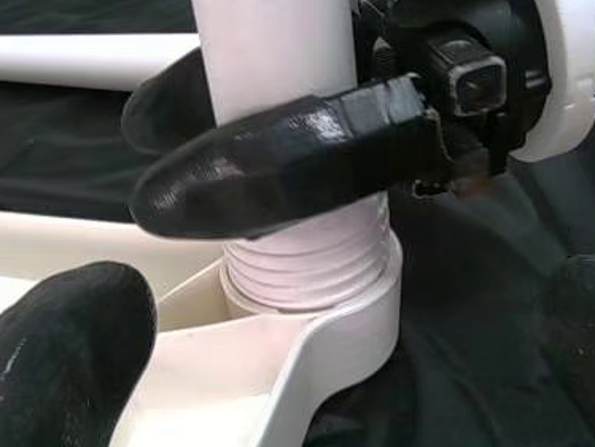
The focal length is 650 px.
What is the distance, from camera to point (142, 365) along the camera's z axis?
96 mm

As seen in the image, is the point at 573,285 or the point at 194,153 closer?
the point at 573,285

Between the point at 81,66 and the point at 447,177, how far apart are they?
314mm

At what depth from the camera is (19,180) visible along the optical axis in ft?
1.080

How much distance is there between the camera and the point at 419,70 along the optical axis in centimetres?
15.0

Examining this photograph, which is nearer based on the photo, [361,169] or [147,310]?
[147,310]

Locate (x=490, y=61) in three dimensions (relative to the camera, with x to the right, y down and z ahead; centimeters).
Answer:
(4.1, -3.5, 13.9)

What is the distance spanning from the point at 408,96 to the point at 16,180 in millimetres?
251

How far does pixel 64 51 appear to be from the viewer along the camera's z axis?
1.343 ft

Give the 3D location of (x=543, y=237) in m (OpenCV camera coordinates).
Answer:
(0.095, 0.006, 0.250)

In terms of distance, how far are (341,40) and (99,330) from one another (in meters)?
0.104

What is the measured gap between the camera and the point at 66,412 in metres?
0.068

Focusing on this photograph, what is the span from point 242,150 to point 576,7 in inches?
3.23

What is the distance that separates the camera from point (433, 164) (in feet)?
0.496

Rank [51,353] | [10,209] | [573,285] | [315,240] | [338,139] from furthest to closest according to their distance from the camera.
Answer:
1. [10,209]
2. [315,240]
3. [338,139]
4. [573,285]
5. [51,353]

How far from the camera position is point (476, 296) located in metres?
0.230

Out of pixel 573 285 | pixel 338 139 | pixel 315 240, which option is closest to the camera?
pixel 573 285

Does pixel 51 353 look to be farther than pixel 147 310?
No

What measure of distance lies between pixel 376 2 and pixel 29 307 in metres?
0.117

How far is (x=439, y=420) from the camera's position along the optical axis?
18.9 cm

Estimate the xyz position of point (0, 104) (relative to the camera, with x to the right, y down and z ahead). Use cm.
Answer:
(-19.2, -7.7, 41.4)

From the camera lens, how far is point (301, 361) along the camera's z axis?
0.176 metres
